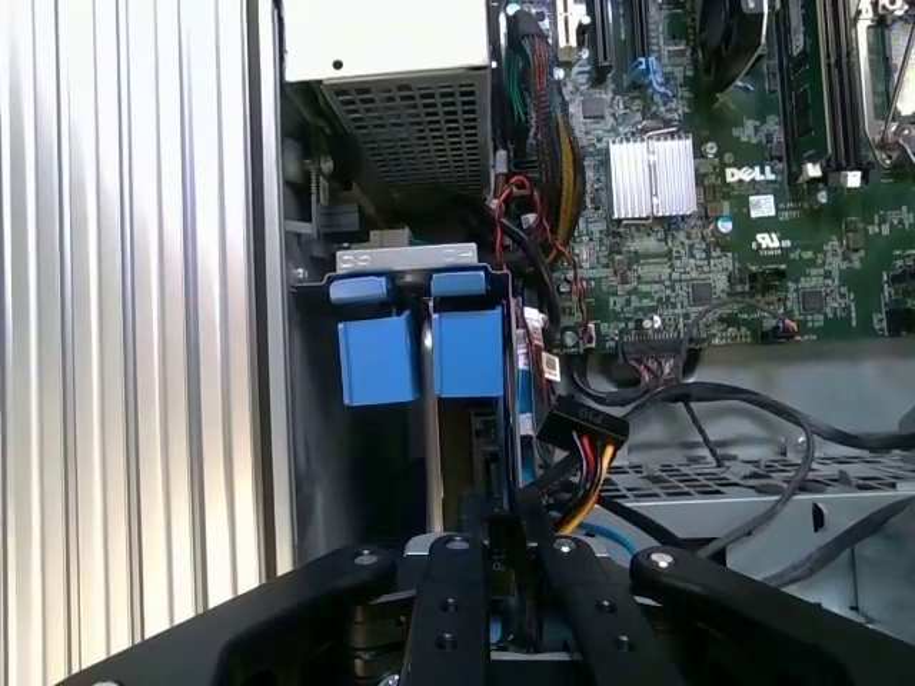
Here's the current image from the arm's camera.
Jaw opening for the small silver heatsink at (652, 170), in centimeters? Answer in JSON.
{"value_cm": 4.5}
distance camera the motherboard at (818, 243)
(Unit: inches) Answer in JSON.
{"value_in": 11.9}
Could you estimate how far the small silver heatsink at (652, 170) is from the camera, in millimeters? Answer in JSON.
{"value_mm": 304}
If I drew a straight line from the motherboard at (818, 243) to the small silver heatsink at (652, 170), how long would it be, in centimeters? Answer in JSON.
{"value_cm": 9.8}
